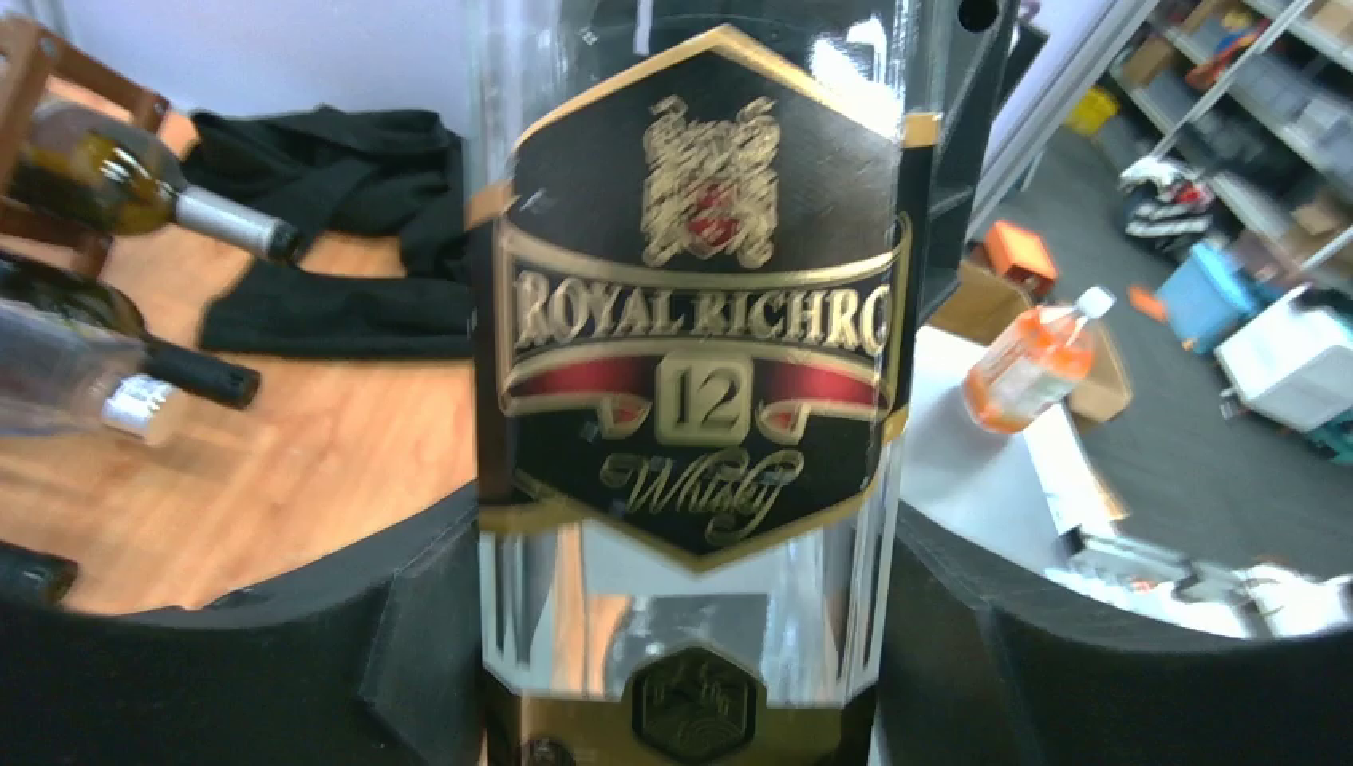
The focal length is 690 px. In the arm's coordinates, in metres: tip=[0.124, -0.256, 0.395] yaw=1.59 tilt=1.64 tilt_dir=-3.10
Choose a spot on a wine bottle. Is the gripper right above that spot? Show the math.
Wine bottle: pixel (702, 152)
Spot straight below the gripper: (685, 475)
Gap right in the picture ≈ -0.022 m (measured in the arm's xy plane; from this camera angle, the point appears right of the landing spot)
Gap up in the picture ≈ -0.008 m (measured in the arm's xy plane; from this camera angle, the point appears above the landing spot)
Picture right, in the arm's axes = (cos(yaw), sin(yaw)) = (cos(1.59), sin(1.59)) = (-0.019, 1.000)
Picture up, in the arm's axes = (-sin(yaw), cos(yaw)) = (-1.000, -0.019)
Move = gap right × picture right + gap up × picture up = -0.022 × (-0.019, 1.000) + (-0.008) × (-1.000, -0.019) = (0.008, -0.022) m
Target = tip + move = (0.124, -0.256) + (0.008, -0.022) = (0.132, -0.278) m
Distance to move = √(0.008² + (-0.022)²) = 0.023 m
Lined up (within 0.02 m)? 0.023 ≥ 0.02, so no
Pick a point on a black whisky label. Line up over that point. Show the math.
Black whisky label: pixel (702, 230)
Spot straight below the gripper: (685, 475)
Gap right in the picture ≈ -0.019 m (measured in the arm's xy plane; from this camera angle, the point appears right of the landing spot)
Gap up in the picture ≈ -0.014 m (measured in the arm's xy plane; from this camera angle, the point appears above the landing spot)
Picture right, in the arm's axes = (cos(yaw), sin(yaw)) = (cos(1.59), sin(1.59)) = (-0.019, 1.000)
Picture up, in the arm's axes = (-sin(yaw), cos(yaw)) = (-1.000, -0.019)
Move = gap right × picture right + gap up × picture up = -0.019 × (-0.019, 1.000) + (-0.014) × (-1.000, -0.019) = (0.014, -0.019) m
Target = tip + move = (0.124, -0.256) + (0.014, -0.019) = (0.138, -0.275) m
Distance to move = √(0.014² + (-0.019)²) = 0.024 m
Already lined up (within 0.02 m)? 0.024 ≥ 0.02, so no
